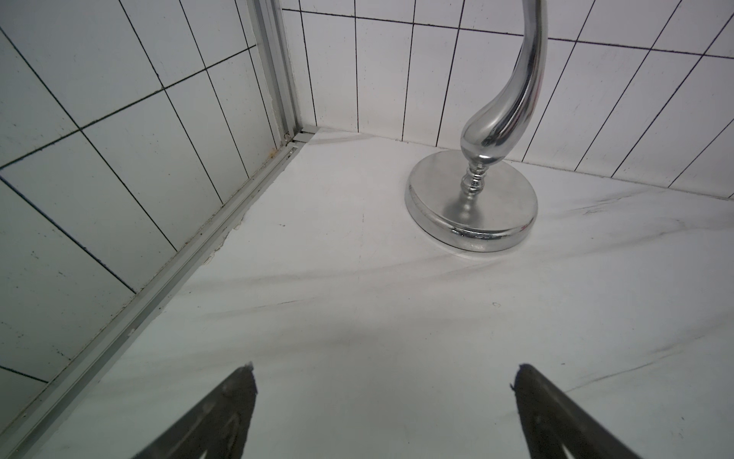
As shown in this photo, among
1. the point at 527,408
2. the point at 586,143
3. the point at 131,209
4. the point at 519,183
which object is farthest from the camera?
the point at 586,143

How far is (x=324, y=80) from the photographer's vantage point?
38.8cm

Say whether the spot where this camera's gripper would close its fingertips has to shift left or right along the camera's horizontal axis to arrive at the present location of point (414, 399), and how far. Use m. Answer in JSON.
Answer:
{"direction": "right", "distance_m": 0.025}

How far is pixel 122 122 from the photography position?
0.737 feet

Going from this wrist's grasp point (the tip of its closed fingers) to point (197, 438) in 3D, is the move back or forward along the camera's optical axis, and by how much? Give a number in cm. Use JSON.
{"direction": "back", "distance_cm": 2.8}

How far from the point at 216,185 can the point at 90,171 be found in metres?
0.122

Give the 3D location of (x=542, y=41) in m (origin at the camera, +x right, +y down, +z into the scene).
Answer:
(0.126, -0.133, 0.194)

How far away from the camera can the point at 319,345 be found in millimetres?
191

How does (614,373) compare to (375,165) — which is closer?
(614,373)

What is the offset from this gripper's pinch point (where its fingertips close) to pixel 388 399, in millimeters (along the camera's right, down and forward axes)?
(8, 55, 75)

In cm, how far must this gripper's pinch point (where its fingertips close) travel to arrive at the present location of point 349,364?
9.8

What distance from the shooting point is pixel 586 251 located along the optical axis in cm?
26.1

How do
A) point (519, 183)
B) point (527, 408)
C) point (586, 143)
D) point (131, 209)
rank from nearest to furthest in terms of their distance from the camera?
point (527, 408) → point (131, 209) → point (519, 183) → point (586, 143)

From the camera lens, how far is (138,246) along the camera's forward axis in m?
0.252

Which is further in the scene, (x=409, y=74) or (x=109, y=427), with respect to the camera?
(x=409, y=74)

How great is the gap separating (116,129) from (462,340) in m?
0.332

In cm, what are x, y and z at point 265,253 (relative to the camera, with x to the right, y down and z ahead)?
(-10.6, 2.1, 24.7)

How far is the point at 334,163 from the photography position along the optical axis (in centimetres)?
35.2

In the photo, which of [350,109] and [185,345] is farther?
[350,109]

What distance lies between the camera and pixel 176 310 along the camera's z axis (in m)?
0.209

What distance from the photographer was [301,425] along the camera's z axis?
0.160 metres

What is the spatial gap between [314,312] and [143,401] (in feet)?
0.382

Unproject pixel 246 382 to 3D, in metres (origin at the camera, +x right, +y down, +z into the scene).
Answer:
(-0.046, 0.051, 0.091)

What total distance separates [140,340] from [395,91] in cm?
37.9

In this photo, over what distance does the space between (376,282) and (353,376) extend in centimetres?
7.4

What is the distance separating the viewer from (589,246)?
10.45 inches

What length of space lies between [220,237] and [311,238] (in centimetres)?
9.6
